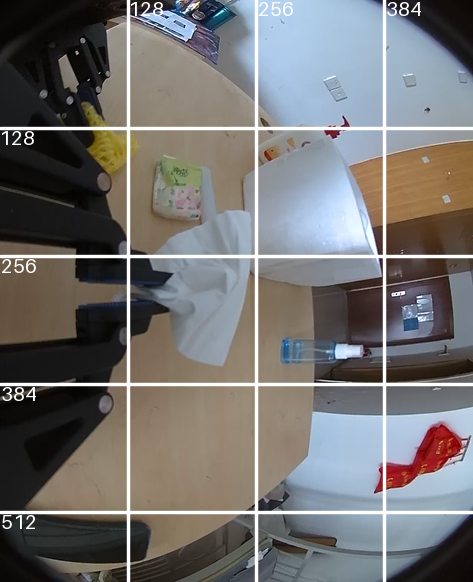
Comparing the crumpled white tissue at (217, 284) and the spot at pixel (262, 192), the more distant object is the spot at pixel (262, 192).
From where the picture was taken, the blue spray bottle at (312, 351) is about 303 millimetres away.
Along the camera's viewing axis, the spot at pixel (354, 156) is 1272 millimetres out.
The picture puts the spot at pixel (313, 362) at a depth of 301 millimetres.
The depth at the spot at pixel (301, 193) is 245 millimetres.
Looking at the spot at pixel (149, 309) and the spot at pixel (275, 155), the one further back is the spot at pixel (275, 155).
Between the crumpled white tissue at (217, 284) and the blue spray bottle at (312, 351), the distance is 242 millimetres.
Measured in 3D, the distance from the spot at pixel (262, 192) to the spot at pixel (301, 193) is 65 millimetres.
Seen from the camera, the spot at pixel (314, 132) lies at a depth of 302 millimetres.
